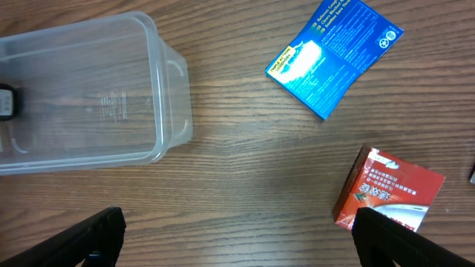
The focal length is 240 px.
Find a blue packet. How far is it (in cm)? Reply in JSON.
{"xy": [349, 35], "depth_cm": 23.4}
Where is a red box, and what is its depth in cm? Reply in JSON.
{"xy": [391, 185], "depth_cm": 22.8}
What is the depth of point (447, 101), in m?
0.246
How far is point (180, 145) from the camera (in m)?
0.308
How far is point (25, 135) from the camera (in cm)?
35.6
